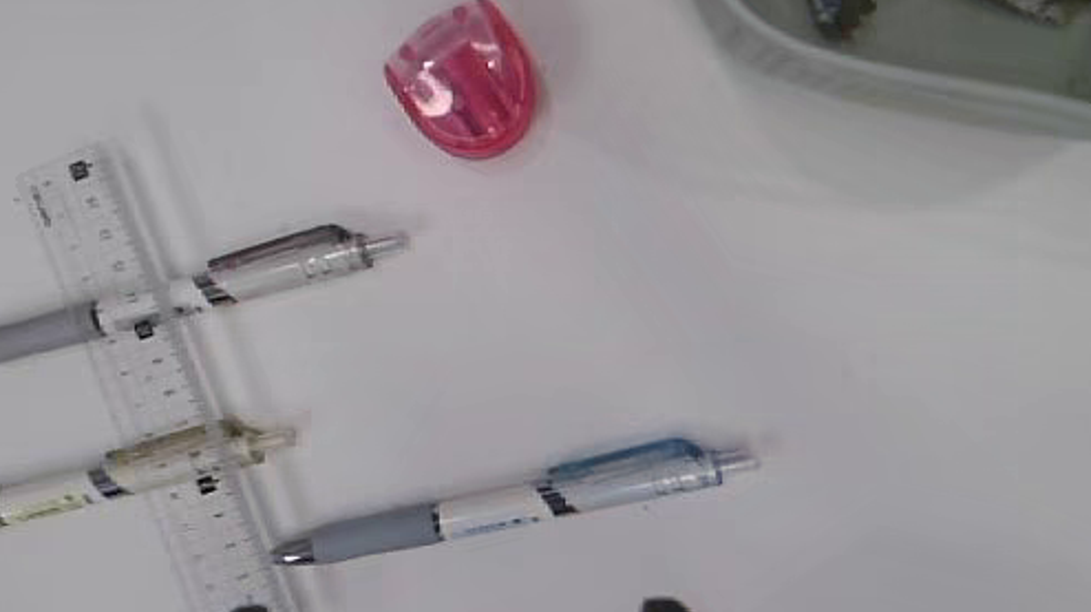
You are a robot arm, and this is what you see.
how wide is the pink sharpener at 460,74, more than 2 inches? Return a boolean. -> False
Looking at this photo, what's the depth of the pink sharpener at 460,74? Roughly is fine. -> 12 inches.
